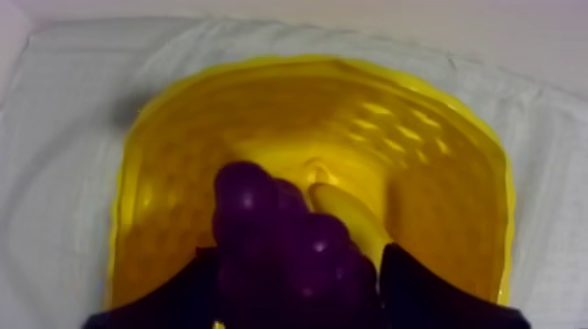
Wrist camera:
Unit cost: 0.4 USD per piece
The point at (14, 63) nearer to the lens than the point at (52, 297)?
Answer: no
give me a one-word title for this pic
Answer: Grapes
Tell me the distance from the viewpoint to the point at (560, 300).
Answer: 25.4 cm
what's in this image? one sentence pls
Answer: A bunch of purple grapes is held over a yellow basket with a yellow banana-like item inside, on a pale surface.
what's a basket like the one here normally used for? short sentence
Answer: It's normally used for holding or carrying small items.
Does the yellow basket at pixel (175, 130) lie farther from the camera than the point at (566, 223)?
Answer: no
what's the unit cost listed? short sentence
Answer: The unit cost is 0.4 USD per piece.
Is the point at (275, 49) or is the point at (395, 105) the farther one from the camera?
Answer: the point at (275, 49)
